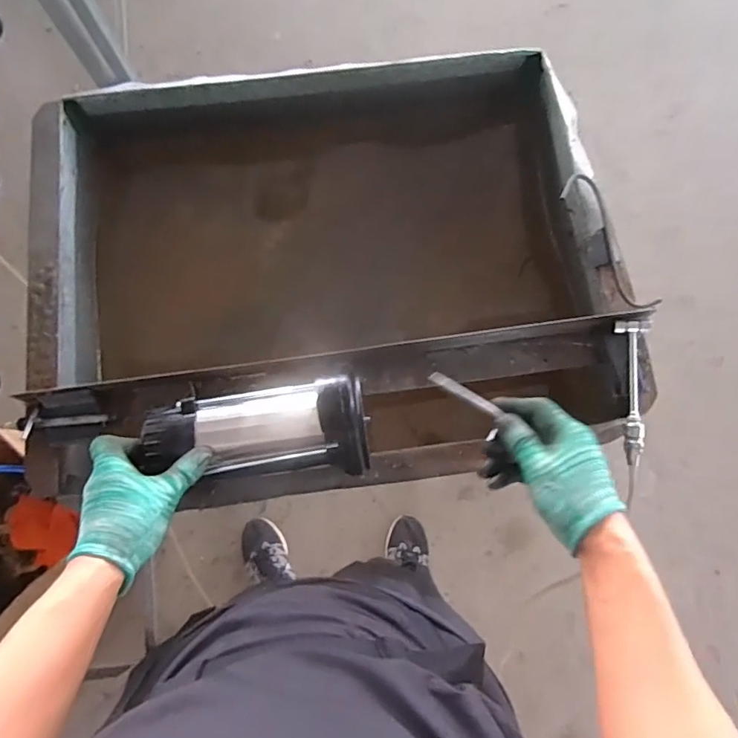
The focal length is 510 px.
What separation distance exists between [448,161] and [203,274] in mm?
434

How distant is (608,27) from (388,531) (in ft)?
5.963

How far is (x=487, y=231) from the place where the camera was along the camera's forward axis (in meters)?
0.876

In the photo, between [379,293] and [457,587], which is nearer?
[379,293]

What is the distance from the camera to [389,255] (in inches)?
34.01

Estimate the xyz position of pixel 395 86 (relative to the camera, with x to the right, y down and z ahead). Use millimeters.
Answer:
(39, -423, 765)

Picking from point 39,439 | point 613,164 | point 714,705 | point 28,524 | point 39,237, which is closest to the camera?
point 714,705

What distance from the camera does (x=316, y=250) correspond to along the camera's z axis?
0.821 metres

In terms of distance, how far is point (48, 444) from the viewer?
2.028 ft

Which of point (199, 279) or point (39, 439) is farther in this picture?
point (199, 279)

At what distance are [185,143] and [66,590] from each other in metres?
0.622

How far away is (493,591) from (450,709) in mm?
1092

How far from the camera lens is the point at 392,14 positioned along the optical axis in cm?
185.3

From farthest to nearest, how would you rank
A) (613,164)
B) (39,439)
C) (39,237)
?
(613,164) > (39,237) > (39,439)

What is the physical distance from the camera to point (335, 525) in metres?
1.394

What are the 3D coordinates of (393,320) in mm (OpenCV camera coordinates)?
(43, -84, 886)

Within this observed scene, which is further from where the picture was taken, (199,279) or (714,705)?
(199,279)

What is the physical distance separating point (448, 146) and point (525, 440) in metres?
0.554

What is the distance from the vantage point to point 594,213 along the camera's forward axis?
0.686 metres

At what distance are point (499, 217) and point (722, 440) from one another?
117.3 cm

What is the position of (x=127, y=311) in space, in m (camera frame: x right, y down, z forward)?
(-0.363, -0.086, 0.773)

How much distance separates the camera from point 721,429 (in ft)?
5.024

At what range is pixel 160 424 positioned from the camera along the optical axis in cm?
53.8
